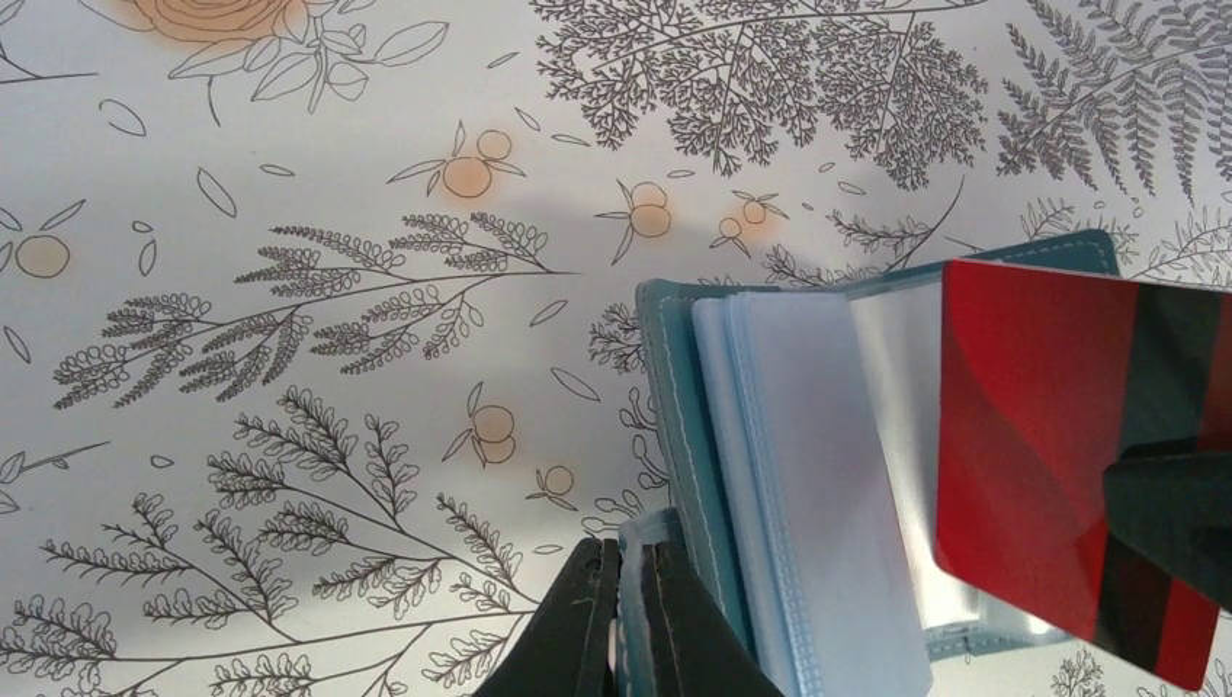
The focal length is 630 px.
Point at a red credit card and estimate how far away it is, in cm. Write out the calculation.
Pixel: (1084, 356)
Endpoints: (1066, 631), (1093, 276)
Size in pixels = √((1093 − 1066)² + (631 − 276)²) = 356 px
Physical size ≈ 7.7 cm
Distance = focal length × physical size / size in pixels = 630 × 7.7 / 356 = 13.6 cm
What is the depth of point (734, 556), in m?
0.110
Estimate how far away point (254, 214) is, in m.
0.141
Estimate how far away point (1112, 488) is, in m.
0.119
